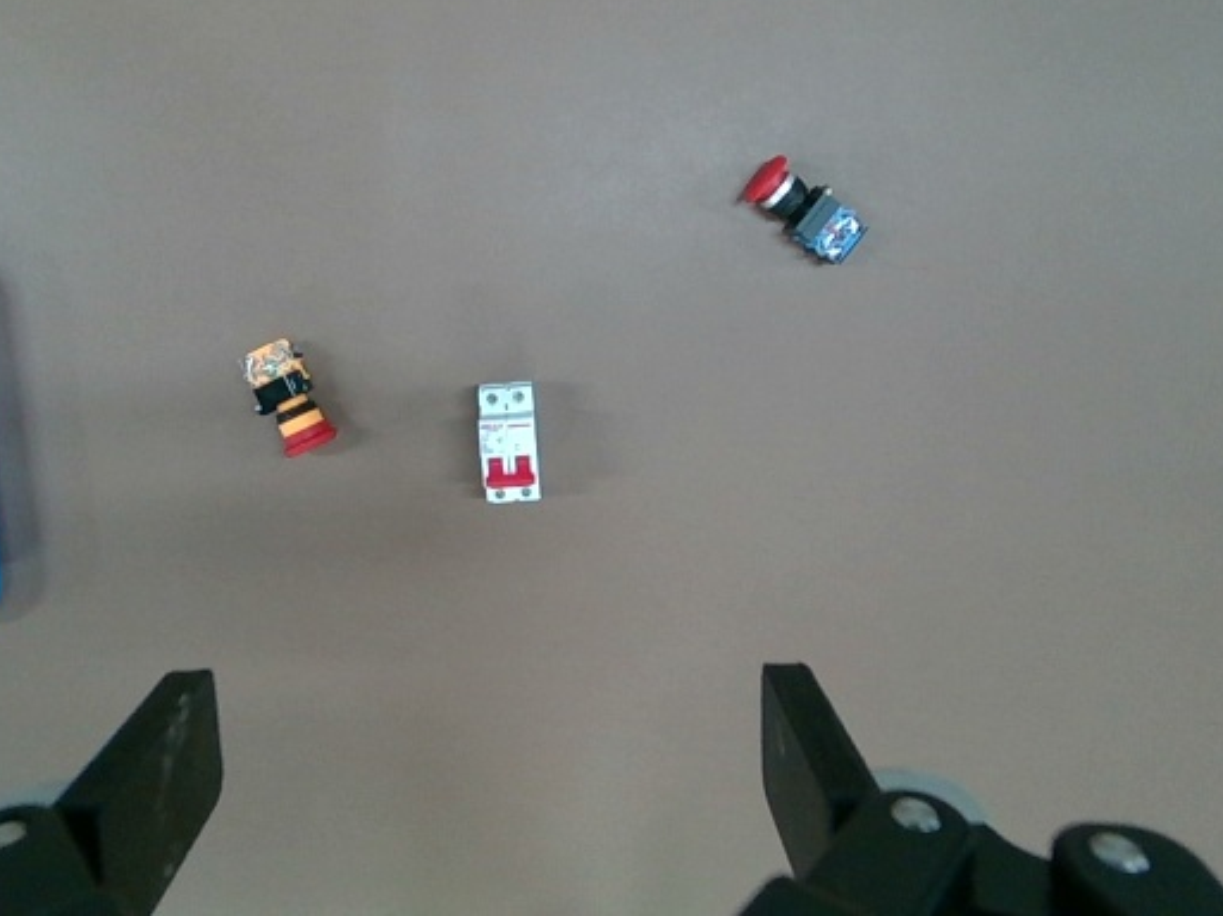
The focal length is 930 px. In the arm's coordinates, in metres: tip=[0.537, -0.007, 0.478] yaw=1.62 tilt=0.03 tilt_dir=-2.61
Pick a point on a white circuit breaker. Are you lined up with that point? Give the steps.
White circuit breaker: at (506, 404)
Where the gripper would land: (538, 368)
Offset right in the image ≈ -0.021 m
Offset up in the image ≈ -0.018 m
Image right, in the arm's axes = (cos(yaw), sin(yaw)) = (cos(1.62), sin(1.62)) = (-0.049, 0.999)
Image up, in the arm's axes = (-sin(yaw), cos(yaw)) = (-0.999, -0.049)
Move = offset right × image right + offset up × image up = -0.021 × (-0.049, 0.999) + (-0.018) × (-0.999, -0.049) = (0.019, -0.020) m
New position = tip + move = (0.537, -0.007) + (0.019, -0.020) = (0.556, -0.027) m
Length of the move = √(0.019² + (-0.020)²) = 0.028 m
Lined up (within 0.02 m)? 0.028 ≥ 0.02, so no
